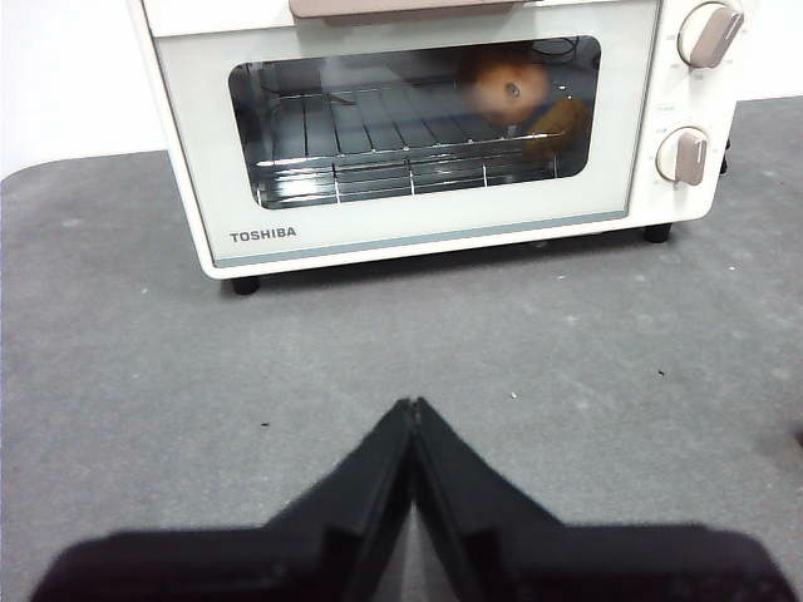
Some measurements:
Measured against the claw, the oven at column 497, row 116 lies right.
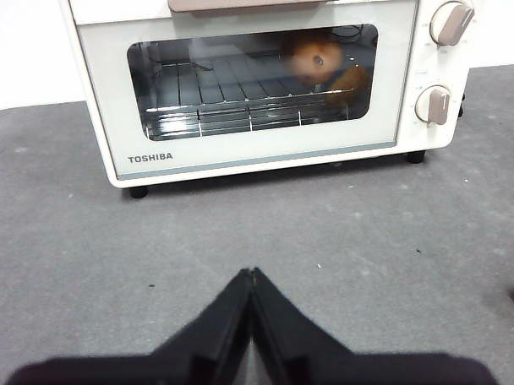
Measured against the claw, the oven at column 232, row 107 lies left.
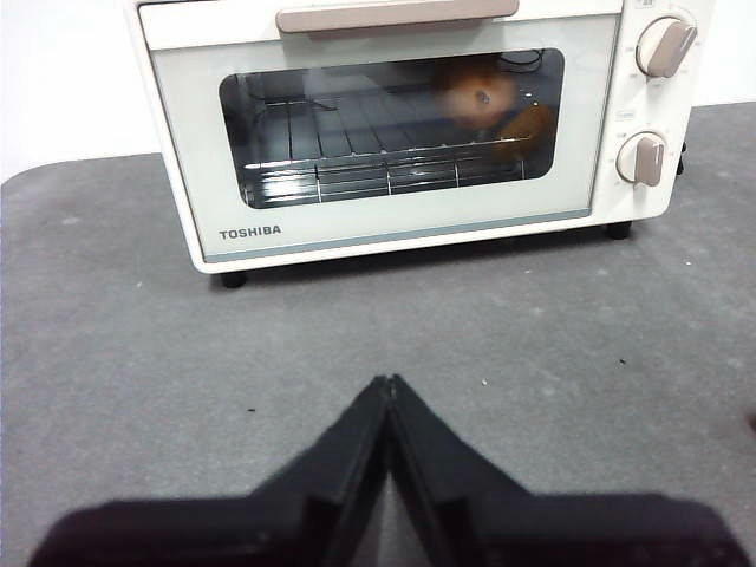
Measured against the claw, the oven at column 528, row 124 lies right.
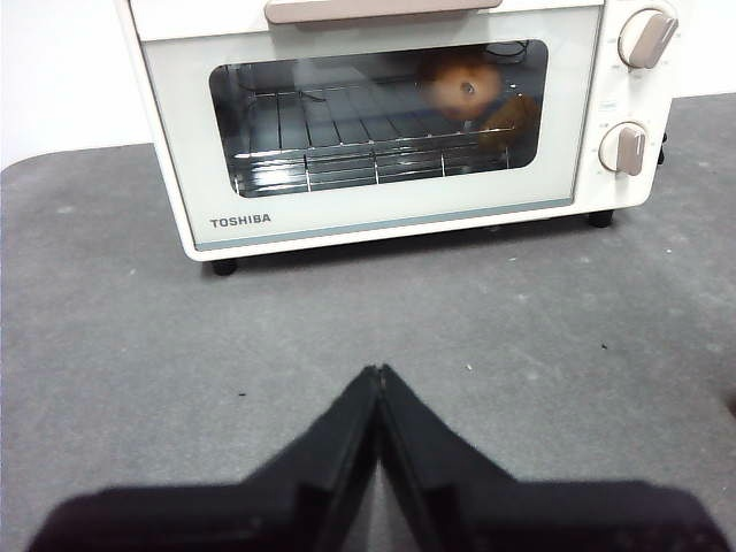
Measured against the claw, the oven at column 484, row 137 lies right.
